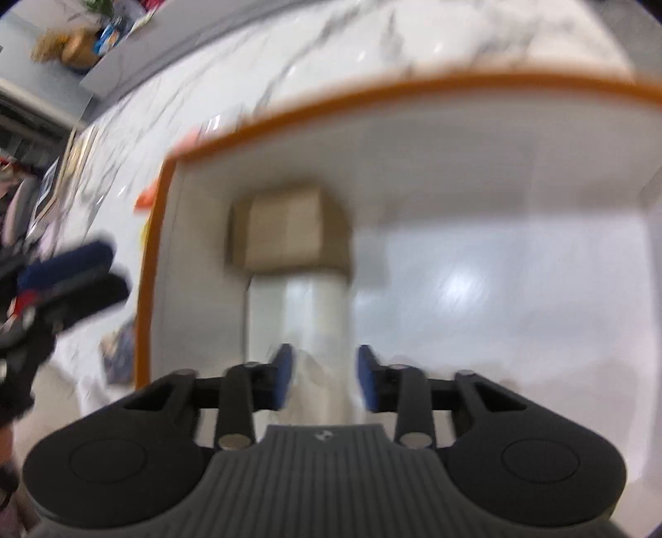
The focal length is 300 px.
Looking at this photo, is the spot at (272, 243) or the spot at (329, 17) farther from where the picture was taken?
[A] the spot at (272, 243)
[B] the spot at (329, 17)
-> B
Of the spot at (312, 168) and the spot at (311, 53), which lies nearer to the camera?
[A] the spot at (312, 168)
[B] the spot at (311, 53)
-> A
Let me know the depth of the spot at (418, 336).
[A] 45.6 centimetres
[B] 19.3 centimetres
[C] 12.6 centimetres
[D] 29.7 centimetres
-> B
